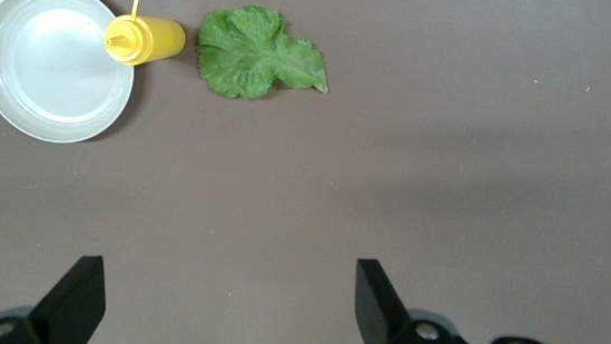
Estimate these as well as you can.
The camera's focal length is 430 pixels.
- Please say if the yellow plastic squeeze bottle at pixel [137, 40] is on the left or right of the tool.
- left
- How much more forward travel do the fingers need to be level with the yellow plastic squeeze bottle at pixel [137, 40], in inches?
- 9.4 inches
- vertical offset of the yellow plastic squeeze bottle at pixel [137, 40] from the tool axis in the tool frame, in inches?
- up by 3.8 inches
